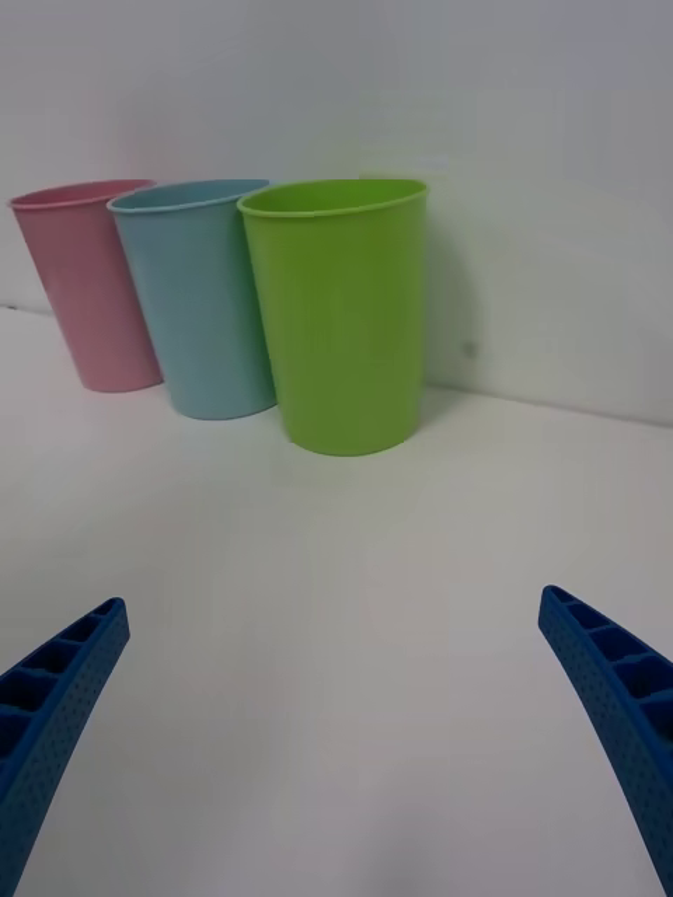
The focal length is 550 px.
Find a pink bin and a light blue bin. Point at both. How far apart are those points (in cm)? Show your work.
Pink bin: at (77, 254), depth ≈ 58.7 cm
Light blue bin: at (189, 262), depth ≈ 50.6 cm
Difference across the image ≈ 14.7 cm
Depth difference = 58.7 - 50.6 = 8.1 cm
Straight-line distance = sqrt(difference across the image^2 + depth difference^2) = sqrt(14.7^2 + 8.1^2) = 16.8 cm
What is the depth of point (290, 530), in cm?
44.8
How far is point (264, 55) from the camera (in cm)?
52.9
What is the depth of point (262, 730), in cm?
31.0
